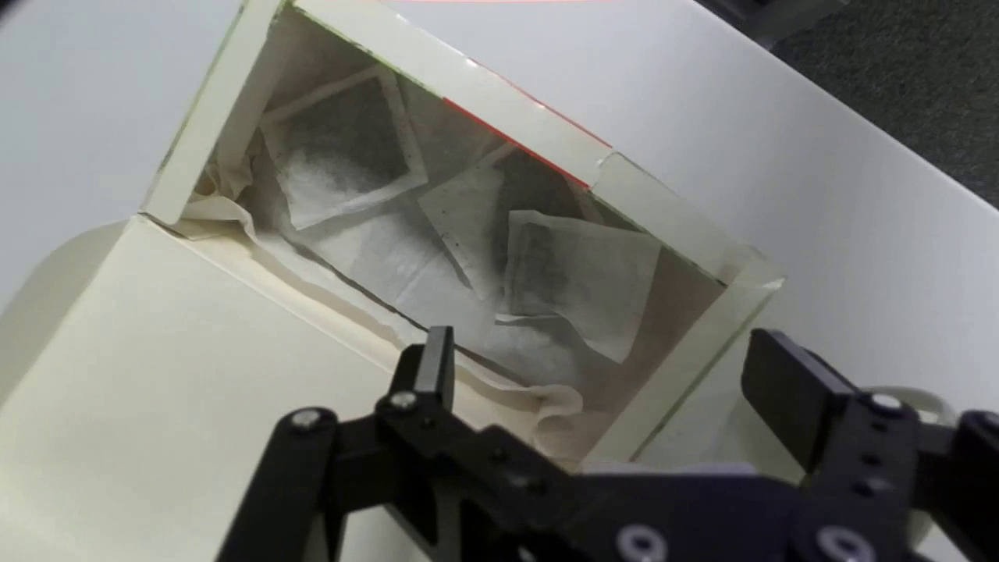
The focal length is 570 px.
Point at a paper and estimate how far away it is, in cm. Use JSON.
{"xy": [338, 135], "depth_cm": 28.4}
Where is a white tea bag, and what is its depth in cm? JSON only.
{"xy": [581, 264], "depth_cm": 30.5}
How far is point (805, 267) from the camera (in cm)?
35.7
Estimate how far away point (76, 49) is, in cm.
35.9
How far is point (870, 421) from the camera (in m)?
0.114
